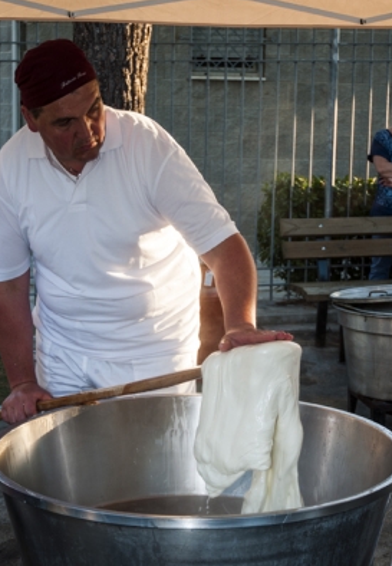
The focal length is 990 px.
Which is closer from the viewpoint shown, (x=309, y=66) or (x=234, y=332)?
(x=234, y=332)

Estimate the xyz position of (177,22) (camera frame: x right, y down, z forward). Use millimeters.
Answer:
(-96, -1332, 5095)

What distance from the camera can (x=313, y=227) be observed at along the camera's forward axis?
27.7 feet

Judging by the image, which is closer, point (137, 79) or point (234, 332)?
point (234, 332)

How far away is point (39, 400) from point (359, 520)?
100 cm

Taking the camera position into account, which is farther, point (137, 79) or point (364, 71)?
point (364, 71)

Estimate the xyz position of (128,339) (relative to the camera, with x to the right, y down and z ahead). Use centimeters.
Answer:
(-21, 18, 306)

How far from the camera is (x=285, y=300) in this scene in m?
9.52

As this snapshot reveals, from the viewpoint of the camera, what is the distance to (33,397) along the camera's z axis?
2.72 metres

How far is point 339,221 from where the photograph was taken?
8.44 meters

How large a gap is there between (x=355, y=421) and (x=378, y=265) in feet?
20.3

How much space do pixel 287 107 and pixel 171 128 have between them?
8.31ft

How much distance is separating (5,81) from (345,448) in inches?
383

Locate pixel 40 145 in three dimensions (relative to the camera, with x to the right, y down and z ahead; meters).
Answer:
(-0.47, -0.42, 3.04)

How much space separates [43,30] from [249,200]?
3.04m

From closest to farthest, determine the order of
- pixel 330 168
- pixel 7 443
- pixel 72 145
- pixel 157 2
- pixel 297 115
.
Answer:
pixel 7 443 → pixel 72 145 → pixel 157 2 → pixel 330 168 → pixel 297 115

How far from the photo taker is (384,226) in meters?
8.42

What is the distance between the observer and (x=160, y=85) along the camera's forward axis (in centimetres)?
1212

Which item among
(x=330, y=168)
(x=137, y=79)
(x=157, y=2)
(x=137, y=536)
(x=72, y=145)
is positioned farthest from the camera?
(x=330, y=168)

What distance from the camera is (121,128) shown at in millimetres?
3005

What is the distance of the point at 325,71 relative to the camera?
41.8ft

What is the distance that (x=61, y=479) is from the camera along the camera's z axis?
257cm

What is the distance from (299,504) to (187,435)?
503mm
